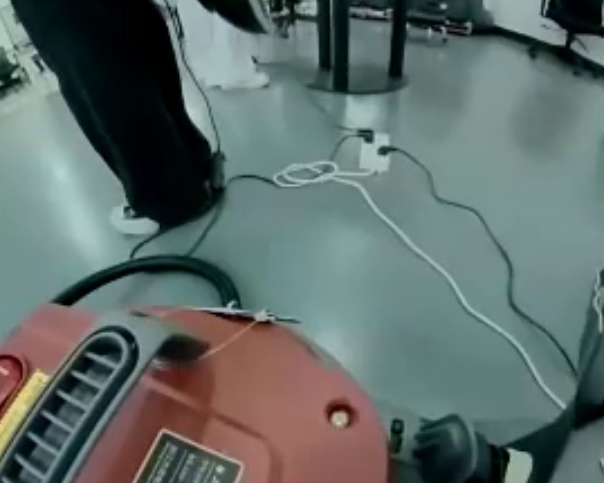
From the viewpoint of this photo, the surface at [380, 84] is 1849 millimeters away.
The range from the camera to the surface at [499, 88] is 1923 millimeters.
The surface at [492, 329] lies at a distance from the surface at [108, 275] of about 879 millimeters.
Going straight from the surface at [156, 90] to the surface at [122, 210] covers 349 millimeters.
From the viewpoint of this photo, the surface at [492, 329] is 653 millimeters away.
